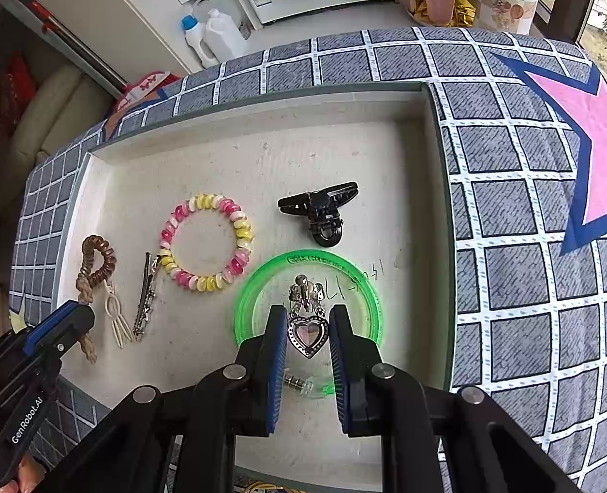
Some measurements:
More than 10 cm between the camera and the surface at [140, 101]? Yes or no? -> Yes
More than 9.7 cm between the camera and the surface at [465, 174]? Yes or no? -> Yes
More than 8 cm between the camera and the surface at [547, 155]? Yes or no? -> Yes
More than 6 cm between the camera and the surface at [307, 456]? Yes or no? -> Yes
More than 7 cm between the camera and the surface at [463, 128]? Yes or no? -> Yes
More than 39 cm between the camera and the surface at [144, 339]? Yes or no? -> No
